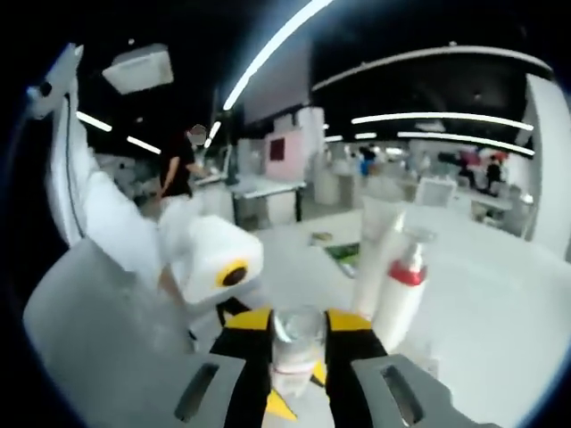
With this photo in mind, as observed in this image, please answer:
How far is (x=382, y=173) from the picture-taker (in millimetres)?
2846

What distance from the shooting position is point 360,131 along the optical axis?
3.757 m

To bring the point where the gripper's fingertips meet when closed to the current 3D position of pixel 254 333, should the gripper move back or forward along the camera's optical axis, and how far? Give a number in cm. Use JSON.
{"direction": "back", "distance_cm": 4.6}

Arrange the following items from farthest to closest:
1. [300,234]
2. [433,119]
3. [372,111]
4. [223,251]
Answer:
[372,111] > [433,119] > [300,234] > [223,251]

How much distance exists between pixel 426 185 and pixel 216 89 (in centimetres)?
196.7

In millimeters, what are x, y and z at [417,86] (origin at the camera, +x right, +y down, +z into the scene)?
(2137, -2470, 2214)

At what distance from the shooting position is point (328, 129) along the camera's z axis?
4093 millimetres

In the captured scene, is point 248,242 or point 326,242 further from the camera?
point 326,242

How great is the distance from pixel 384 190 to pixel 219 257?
2.879m

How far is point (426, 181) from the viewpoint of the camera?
1404mm

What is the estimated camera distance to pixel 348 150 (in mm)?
3915

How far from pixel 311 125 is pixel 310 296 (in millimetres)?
4298

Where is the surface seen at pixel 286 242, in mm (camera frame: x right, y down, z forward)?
(-32, 57, 555)

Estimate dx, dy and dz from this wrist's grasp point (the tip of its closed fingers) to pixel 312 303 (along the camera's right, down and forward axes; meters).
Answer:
(0.014, 0.082, 0.177)

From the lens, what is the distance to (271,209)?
208.4 cm

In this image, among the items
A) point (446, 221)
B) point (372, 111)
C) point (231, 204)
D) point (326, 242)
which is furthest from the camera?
point (372, 111)

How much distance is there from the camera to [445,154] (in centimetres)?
273.3

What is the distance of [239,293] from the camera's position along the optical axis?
164 millimetres

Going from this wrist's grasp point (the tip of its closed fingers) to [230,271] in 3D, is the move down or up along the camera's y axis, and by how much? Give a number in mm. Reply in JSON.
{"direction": "up", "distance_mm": 22}

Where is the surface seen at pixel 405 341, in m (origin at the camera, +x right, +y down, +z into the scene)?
(0.154, 0.169, 0.200)

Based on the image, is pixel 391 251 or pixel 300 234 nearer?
pixel 391 251

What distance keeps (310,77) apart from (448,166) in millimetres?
3623

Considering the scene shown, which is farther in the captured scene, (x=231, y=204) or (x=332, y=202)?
(x=332, y=202)

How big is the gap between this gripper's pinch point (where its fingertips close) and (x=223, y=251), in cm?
7.1

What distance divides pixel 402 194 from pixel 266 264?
2.603 metres

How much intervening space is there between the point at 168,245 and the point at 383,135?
4.370 metres

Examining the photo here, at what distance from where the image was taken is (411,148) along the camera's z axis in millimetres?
3199
